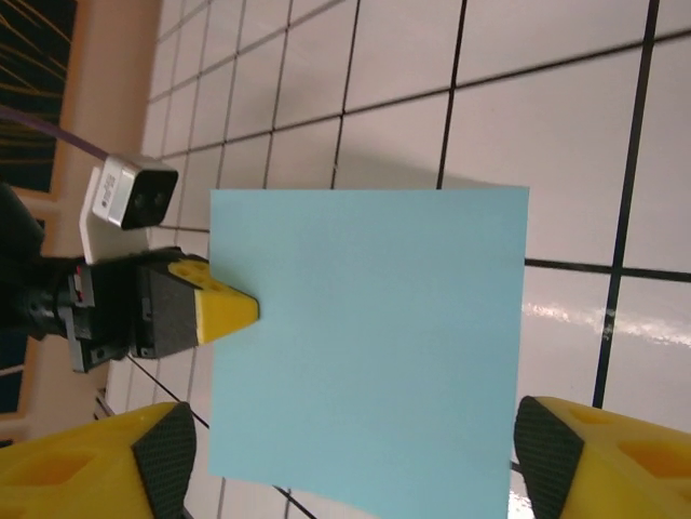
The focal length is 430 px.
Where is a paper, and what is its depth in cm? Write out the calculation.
Pixel: (365, 395)
Edge pixels: (215, 352), (518, 353)
Size in pixels = sqrt((518 - 215)^2 + (353 - 352)^2) = 303 px
Actual size: about 18.5 cm
Depth = focal length * actual size / size in pixels = 430 * 18.5 / 303 = 26.3 cm
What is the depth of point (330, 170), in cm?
33.4
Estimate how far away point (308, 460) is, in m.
0.27
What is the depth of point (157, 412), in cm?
8.2
